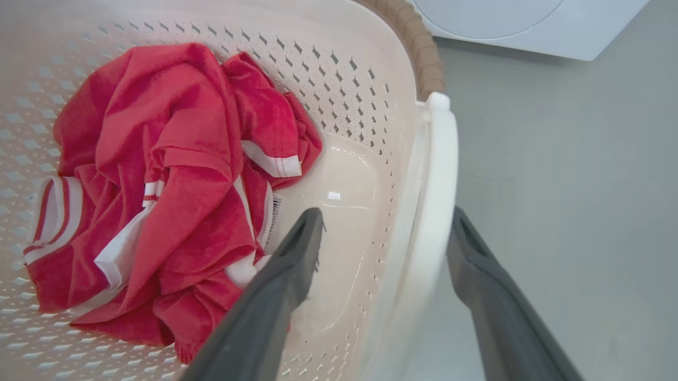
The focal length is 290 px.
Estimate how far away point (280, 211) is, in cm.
24.7
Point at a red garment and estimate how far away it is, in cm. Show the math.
Location: (165, 115)
Edges: (79, 328), (233, 56)
Apparent span = √((233 − 79)² + (328 − 56)²) = 313 px
Physical span ≈ 20.6 cm
Distance = focal length × physical span / apparent span = 290 × 20.6 / 313 = 19.1 cm
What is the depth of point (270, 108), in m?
0.220
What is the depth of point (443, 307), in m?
0.224
